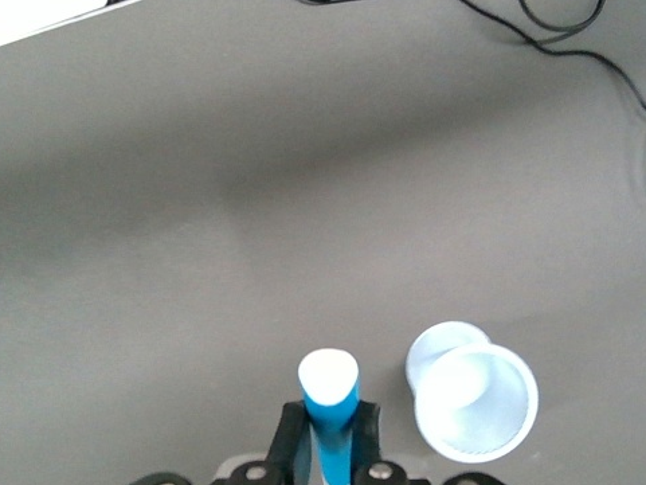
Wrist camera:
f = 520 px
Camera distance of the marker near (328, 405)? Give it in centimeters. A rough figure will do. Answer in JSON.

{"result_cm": 14}

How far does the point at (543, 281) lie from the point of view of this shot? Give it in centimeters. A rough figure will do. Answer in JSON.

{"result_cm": 46}

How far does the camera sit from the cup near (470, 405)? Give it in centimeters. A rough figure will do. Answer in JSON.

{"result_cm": 45}

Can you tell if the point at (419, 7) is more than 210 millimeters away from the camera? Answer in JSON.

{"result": true}

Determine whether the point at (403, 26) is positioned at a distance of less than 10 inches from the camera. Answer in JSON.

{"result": false}

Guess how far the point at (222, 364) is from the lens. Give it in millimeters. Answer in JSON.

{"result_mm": 474}

